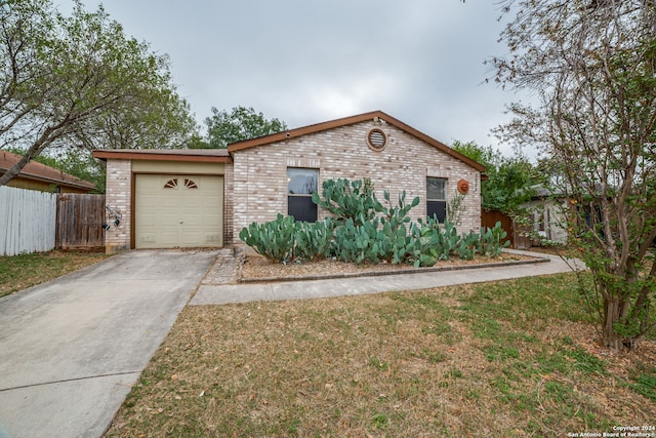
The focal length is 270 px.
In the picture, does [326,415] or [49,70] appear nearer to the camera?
[326,415]

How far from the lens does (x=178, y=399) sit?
6.15 feet

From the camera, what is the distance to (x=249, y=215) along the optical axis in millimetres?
7441

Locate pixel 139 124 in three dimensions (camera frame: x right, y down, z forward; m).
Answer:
(-11.27, -5.65, 15.91)

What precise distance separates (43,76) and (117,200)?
11.9ft

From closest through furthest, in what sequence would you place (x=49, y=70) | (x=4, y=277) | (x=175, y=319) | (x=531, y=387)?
(x=531, y=387), (x=175, y=319), (x=4, y=277), (x=49, y=70)

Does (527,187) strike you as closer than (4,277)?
Yes

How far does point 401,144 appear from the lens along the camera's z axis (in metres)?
8.92

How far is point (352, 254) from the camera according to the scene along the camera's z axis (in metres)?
6.25

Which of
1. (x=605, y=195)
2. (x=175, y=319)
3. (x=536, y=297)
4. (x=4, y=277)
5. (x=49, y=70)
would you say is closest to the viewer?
(x=605, y=195)

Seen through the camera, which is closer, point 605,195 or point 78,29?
point 605,195

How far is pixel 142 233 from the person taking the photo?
28.2 ft

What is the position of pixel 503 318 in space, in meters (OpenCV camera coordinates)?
(2.27, 1.28, 3.43)

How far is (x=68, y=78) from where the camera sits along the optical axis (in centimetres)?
734

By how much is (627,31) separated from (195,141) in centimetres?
2176

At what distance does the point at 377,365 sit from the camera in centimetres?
231

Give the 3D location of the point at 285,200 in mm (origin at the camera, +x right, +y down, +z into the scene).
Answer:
(-1241, -538, 7746)

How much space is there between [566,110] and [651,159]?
2.74 feet

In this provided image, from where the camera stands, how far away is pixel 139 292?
14.0ft

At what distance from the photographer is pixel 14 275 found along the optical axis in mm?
5219

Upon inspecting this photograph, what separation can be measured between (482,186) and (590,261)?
42.1 feet

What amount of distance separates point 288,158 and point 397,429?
23.1ft

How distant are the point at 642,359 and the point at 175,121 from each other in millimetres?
20550
